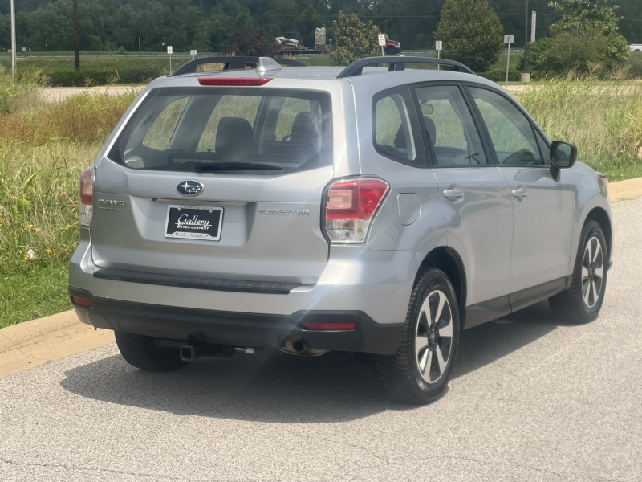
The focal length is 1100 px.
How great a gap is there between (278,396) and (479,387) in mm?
1145

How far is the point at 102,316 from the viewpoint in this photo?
18.8 ft

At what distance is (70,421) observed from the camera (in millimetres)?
5641

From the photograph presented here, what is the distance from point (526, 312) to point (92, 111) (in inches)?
545

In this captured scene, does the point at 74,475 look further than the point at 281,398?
No

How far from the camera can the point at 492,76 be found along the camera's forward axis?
76500 millimetres

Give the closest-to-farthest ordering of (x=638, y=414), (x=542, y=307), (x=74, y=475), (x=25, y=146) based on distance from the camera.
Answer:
(x=74, y=475) < (x=638, y=414) < (x=542, y=307) < (x=25, y=146)

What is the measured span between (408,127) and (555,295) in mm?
2351

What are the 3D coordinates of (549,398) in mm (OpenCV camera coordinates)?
(1247, 857, 5992)

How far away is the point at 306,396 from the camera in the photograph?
6.08 meters

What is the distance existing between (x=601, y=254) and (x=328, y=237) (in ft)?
11.3

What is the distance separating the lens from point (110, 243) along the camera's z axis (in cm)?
573

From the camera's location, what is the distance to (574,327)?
784 cm

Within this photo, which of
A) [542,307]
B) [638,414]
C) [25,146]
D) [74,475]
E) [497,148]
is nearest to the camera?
[74,475]

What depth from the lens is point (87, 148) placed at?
1515 cm

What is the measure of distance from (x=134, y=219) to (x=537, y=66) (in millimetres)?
65597

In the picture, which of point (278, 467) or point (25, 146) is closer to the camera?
point (278, 467)

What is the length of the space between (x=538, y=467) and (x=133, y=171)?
251 centimetres

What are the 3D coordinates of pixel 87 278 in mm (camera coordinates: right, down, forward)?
(-1225, 196, 5766)

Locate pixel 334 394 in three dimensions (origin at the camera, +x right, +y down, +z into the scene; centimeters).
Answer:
(7, 86, 611)

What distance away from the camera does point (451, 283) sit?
20.0 ft

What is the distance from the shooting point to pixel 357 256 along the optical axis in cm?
525
